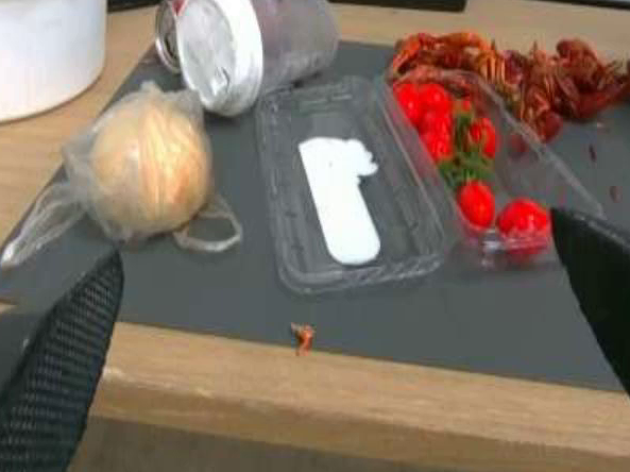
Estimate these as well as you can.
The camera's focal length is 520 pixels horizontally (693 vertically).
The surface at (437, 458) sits 10.7 in from the camera.
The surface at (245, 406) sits 10.3 in from the camera.
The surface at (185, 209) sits 13.1 in from the camera.
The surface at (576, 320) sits 13.2 in from the camera.
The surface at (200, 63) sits 17.0 in from the camera.
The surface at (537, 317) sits 13.0 in from the camera.
